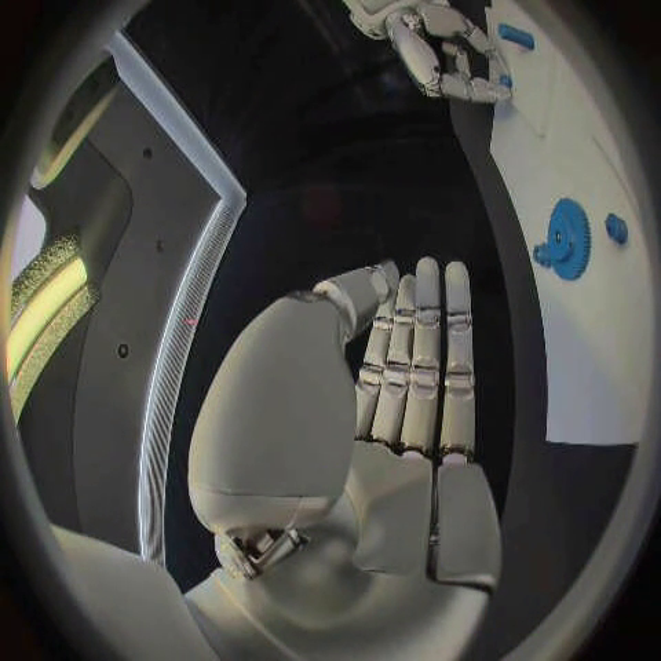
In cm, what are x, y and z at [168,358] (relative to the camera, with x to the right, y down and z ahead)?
(-124.8, 17.1, 110.5)

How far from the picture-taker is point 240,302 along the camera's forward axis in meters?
0.962

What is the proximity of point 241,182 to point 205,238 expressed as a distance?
0.433 meters

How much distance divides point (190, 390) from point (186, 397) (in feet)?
0.300

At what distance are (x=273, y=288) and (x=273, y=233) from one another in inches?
11.35

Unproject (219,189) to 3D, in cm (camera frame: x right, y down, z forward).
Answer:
(-83.9, -84.1, 110.0)

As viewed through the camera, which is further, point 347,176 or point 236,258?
point 236,258

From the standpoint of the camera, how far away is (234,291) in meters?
1.016

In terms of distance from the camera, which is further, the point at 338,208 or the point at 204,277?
the point at 204,277

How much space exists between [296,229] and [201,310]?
93.9 cm

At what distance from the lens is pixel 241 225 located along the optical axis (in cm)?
116.8

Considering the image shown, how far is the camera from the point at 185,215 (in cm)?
102.5

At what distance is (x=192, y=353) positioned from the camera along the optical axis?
3.899ft

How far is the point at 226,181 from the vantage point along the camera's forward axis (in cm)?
110.9

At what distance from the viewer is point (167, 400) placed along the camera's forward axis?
1.105 meters

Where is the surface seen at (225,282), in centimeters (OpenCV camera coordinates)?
(-70.6, -25.1, 110.5)

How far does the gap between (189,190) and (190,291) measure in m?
0.604

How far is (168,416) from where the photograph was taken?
3.475ft

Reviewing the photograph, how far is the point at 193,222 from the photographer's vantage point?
1084 mm

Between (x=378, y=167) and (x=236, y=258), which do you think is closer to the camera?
(x=378, y=167)

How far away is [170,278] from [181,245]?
0.693ft
